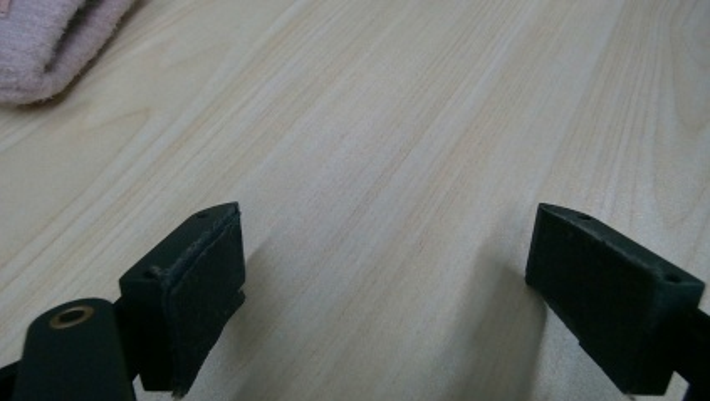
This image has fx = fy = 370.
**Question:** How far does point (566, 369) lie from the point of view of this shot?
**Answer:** 9.2 centimetres.

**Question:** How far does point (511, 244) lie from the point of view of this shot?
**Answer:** 10.8 centimetres.

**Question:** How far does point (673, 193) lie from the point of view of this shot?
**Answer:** 11.5 centimetres.

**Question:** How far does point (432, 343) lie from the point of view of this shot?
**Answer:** 9.5 centimetres.

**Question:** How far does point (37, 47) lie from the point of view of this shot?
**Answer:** 12.2 centimetres.

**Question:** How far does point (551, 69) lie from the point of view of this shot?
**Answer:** 14.1 centimetres.

